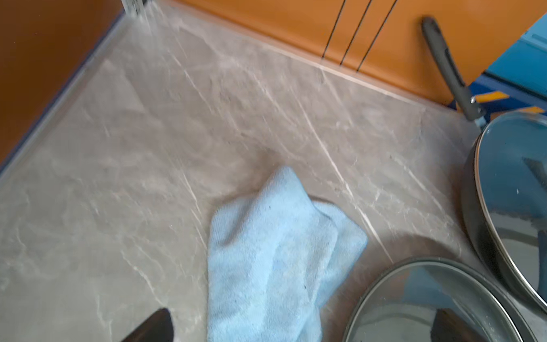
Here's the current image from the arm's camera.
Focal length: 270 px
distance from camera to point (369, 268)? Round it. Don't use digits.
Fourteen inches.
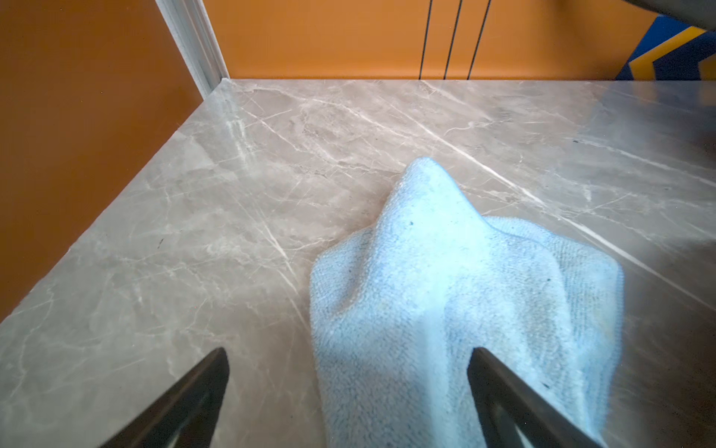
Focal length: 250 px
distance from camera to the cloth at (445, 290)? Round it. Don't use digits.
Six inches.
